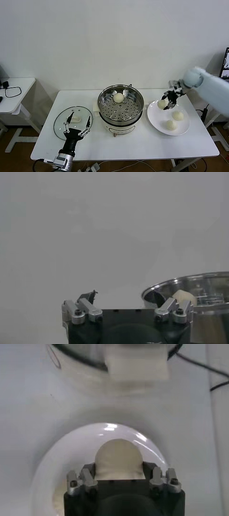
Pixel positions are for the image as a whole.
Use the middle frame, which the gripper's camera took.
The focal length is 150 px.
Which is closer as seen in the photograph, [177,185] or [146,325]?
[146,325]

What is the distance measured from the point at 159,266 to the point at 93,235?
1.063ft

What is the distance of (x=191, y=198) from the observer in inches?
27.17

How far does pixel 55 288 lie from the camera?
65.3cm

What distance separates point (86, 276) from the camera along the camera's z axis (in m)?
0.662

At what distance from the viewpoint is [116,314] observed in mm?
172

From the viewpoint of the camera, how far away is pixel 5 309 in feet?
2.092

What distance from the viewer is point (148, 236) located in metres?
0.679

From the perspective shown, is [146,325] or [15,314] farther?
[15,314]

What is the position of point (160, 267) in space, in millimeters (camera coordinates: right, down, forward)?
(207, 41, 691)

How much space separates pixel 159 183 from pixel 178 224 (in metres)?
0.200

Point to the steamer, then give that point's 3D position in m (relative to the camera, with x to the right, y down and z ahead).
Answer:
(218,293), at (0.313, 0.107, 0.453)

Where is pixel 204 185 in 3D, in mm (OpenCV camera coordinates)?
(411, -332, 693)

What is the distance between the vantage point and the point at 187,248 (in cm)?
69.8

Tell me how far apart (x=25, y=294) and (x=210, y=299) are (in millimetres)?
686

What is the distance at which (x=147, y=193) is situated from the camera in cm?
67.0

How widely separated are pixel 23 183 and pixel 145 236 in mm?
545
